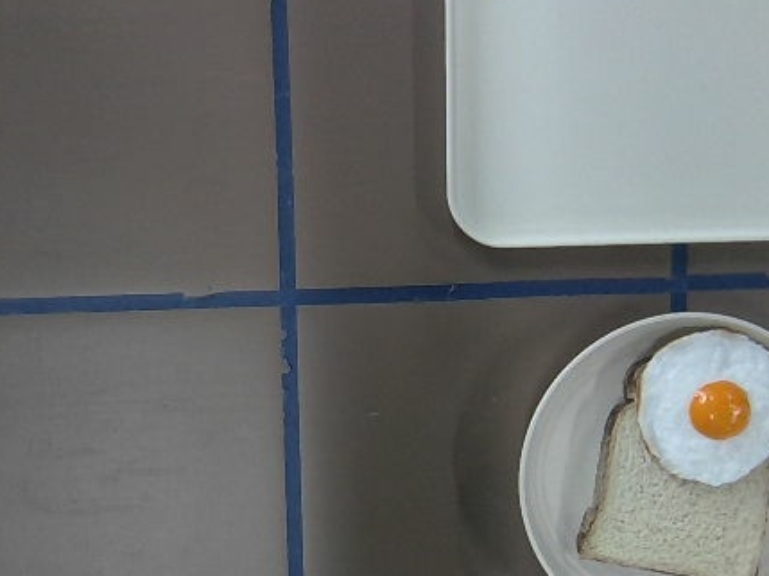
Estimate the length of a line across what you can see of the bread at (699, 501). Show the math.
True span: about 10.7 cm
Edge pixels: (597, 475), (766, 518)
Apparent span = sqrt((766 - 597)^2 + (518 - 475)^2) = 174 px
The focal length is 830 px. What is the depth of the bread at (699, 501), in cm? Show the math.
Distance = focal length * true span / apparent span = 830 * 10.7 / 174 = 51.0 cm
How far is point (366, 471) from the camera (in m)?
0.527
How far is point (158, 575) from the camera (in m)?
0.534
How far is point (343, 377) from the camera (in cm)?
52.1
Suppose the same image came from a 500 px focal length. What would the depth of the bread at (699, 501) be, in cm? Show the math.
Distance = focal length * true span / apparent span = 500 * 10.7 / 174 = 30.7 cm
